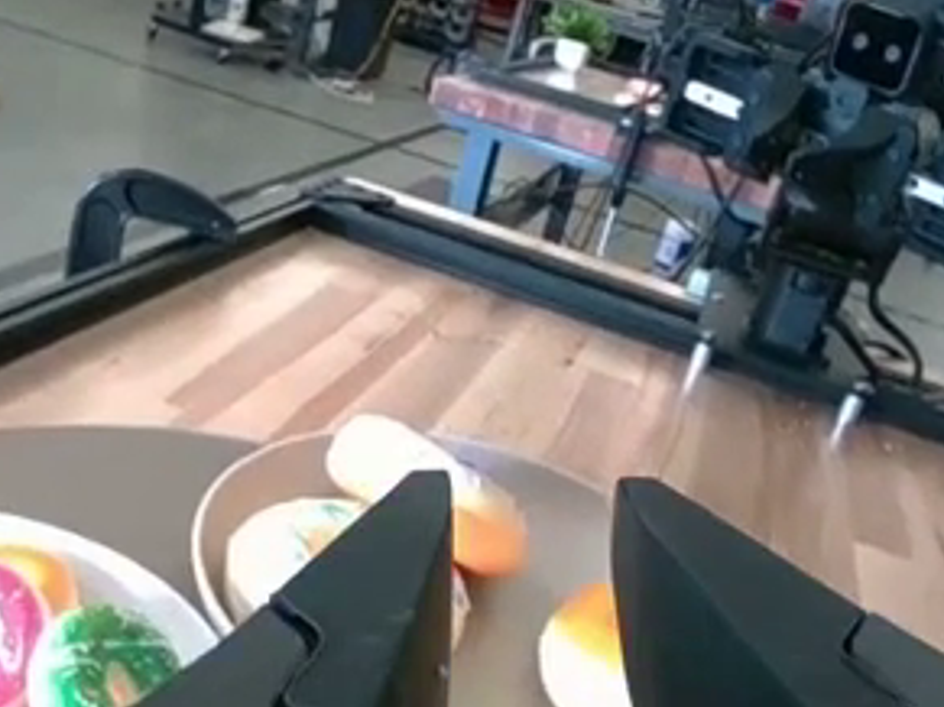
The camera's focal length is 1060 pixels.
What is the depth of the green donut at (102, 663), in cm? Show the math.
True span ≈ 3.6 cm
Opposite edges: (29, 706), (146, 624)
Span in the image = √((146 − 29)² + (706 − 624)²) = 143 px
Distance = focal length × true span ÷ span in the image = 1060 × 3.6 ÷ 143 = 26.7 cm
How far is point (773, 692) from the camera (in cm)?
6.8
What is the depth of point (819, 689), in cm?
6.5
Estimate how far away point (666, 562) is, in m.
0.088
